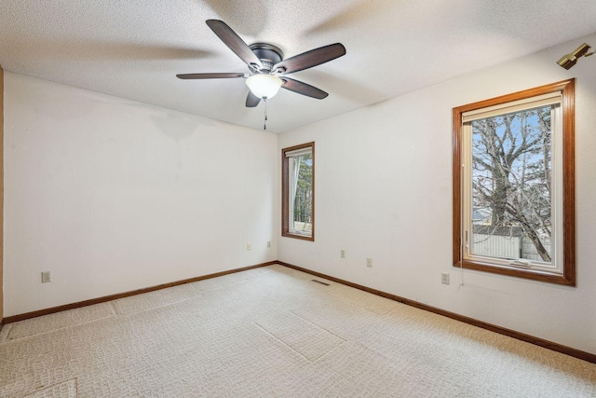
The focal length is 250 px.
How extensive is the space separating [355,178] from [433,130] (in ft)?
3.71

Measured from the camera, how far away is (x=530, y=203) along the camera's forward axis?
232cm

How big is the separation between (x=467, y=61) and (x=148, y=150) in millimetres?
3737

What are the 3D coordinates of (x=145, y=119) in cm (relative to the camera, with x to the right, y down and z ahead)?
(-200, -104, 334)

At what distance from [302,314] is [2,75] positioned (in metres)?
3.76

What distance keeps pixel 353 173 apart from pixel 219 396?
9.39ft

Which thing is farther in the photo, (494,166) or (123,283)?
(123,283)

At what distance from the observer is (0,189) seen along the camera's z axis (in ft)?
7.97

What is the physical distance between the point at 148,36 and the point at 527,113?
10.9 ft

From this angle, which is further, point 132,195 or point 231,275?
point 231,275

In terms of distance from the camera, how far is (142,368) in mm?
1849

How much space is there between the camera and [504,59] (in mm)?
2283

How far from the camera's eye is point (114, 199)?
122 inches

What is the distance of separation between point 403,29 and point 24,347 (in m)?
3.90

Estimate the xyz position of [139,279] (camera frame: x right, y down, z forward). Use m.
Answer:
(-2.06, 1.04, 3.29)

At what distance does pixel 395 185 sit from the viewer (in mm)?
3133

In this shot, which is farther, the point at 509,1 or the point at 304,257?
the point at 304,257

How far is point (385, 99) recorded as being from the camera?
319 cm

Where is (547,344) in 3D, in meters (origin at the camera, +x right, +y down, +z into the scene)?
(2.07, 1.21, 2.11)

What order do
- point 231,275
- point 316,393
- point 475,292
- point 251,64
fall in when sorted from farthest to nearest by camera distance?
point 231,275 → point 475,292 → point 251,64 → point 316,393

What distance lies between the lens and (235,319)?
2.60 meters

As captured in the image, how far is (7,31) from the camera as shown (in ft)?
6.12

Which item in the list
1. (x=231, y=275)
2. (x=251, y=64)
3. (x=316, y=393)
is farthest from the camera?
(x=231, y=275)
